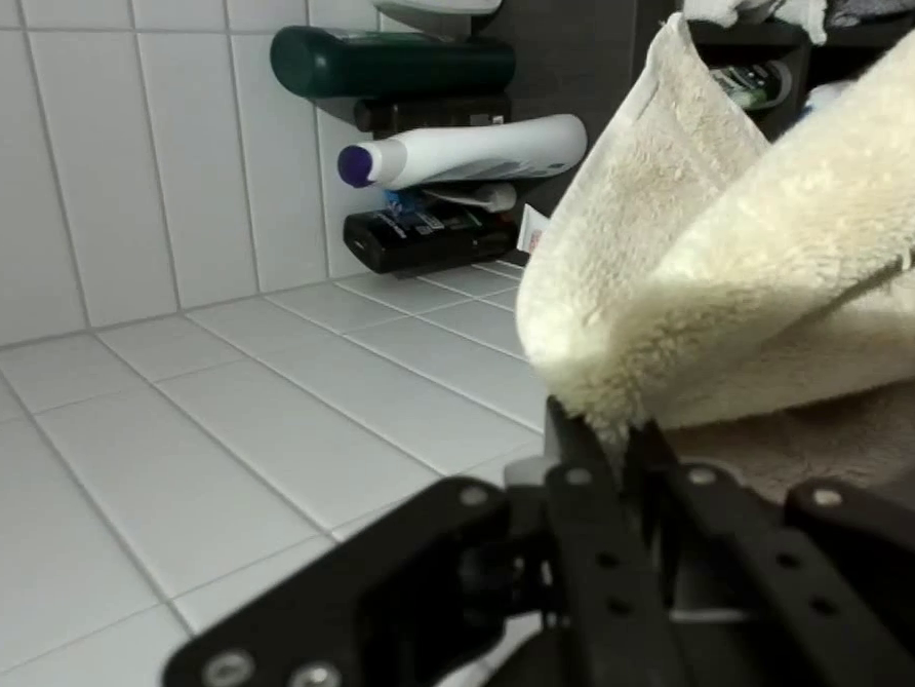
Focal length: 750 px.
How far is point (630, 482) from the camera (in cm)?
14.7
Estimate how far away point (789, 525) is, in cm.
12.0
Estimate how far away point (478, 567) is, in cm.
11.8
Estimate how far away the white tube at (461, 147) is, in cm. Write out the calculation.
Actual size ≈ 4.3 cm
Opposite edges: (459, 127), (464, 179)
Size in pixels = √((464 − 459)² + (179 − 127)²) = 52 px
Depth = focal length × actual size ÷ size in pixels = 750 × 4.3 ÷ 52 = 62.0 cm
